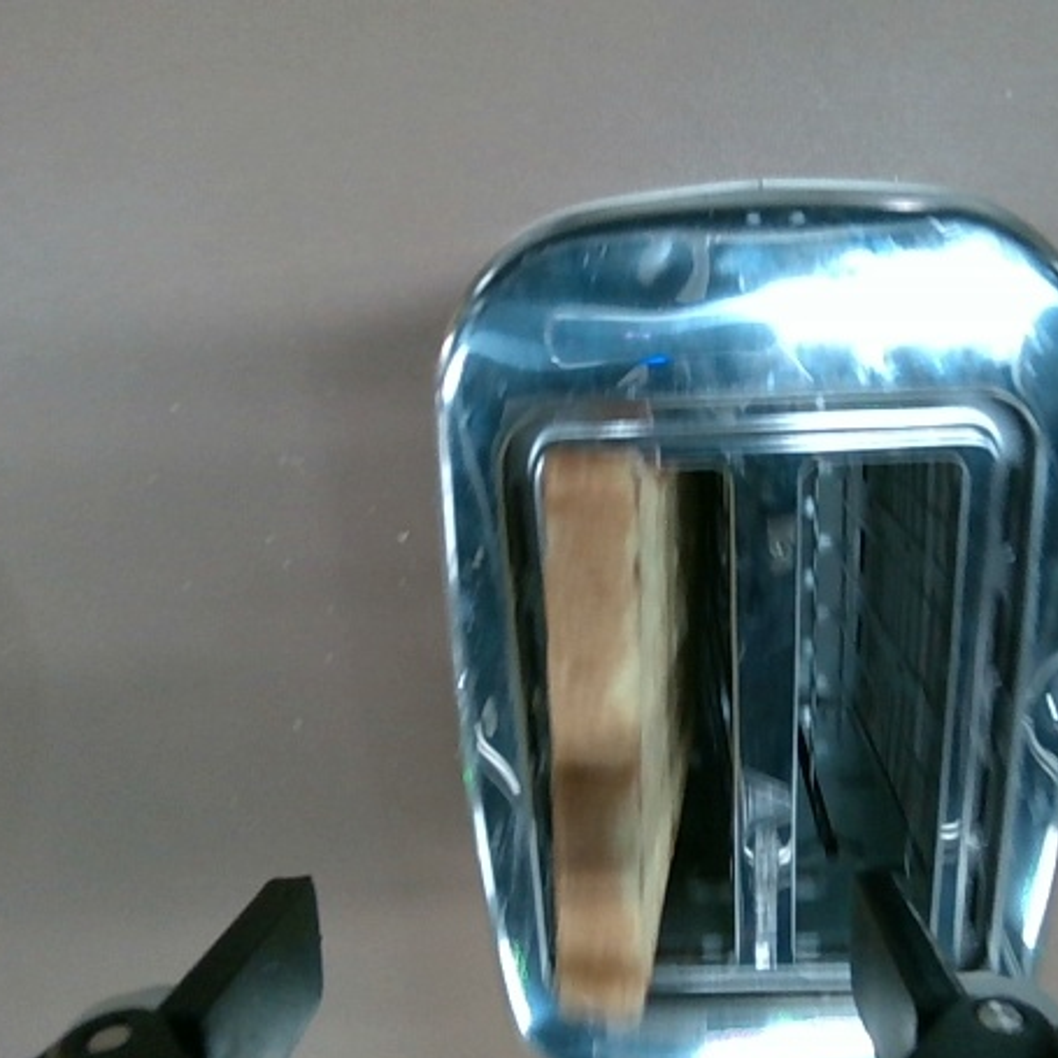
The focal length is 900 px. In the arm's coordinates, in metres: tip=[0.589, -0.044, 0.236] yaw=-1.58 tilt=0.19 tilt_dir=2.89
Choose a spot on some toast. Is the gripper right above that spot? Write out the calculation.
Toast: at (605, 745)
Going straight down, the gripper lands at: (594, 832)
Offset right in the image ≈ 0.003 m
Offset up in the image ≈ 0.019 m
Image right, in the arm's axes = (cos(yaw), sin(yaw)) = (cos(-1.58), sin(-1.58)) = (-0.009, -1.000)
Image up, in the arm's axes = (-sin(yaw), cos(yaw)) = (1.000, -0.009)
Move = offset right × image right + offset up × image up = 0.003 × (-0.009, -1.000) + 0.019 × (1.000, -0.009) = (0.019, -0.003) m
Goal = tip + move = (0.589, -0.044) + (0.019, -0.003) = (0.608, -0.047) m
Length of the move = √(0.019² + (-0.003)²) = 0.019 m
Lined up (within 0.02 m)? 0.019 < 0.02, so yes
